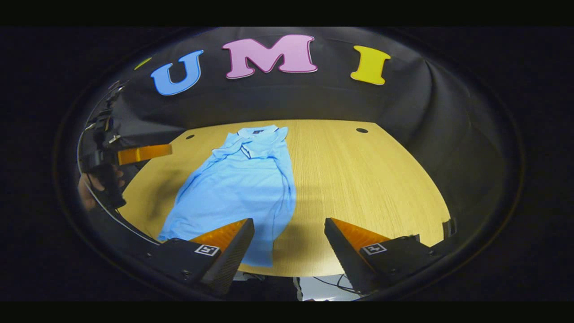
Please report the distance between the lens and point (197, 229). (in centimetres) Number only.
23.3

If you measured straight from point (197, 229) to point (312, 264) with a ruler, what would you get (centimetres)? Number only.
24.3

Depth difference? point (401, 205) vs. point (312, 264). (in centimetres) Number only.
7.3

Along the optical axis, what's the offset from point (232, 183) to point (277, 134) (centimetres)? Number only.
20.6

